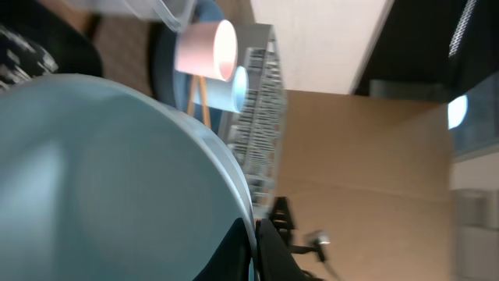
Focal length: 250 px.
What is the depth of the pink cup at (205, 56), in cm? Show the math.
Physical size ≈ 6.6 cm
Edges: (202, 75), (213, 22)
Size in the image = √((213 - 202)² + (75 - 22)²) = 54 px
Depth = focal length · physical size / size in the image = 250 · 6.6 / 54 = 30.6 cm
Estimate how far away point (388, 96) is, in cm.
108.5
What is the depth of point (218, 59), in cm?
36.0
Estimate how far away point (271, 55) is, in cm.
66.6
